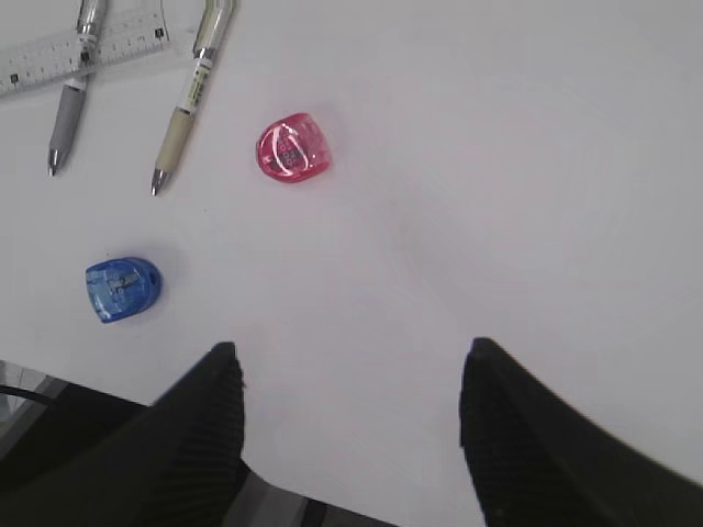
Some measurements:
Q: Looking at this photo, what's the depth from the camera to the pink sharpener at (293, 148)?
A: Maybe 31.8 cm.
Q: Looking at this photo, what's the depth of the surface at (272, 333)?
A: Maybe 33.9 cm.
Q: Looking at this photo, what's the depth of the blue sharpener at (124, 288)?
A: Maybe 32.6 cm.
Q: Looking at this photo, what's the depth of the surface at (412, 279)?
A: Maybe 33.2 cm.
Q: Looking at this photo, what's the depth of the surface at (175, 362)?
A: Maybe 34.3 cm.
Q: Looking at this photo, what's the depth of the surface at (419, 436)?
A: Maybe 33.5 cm.
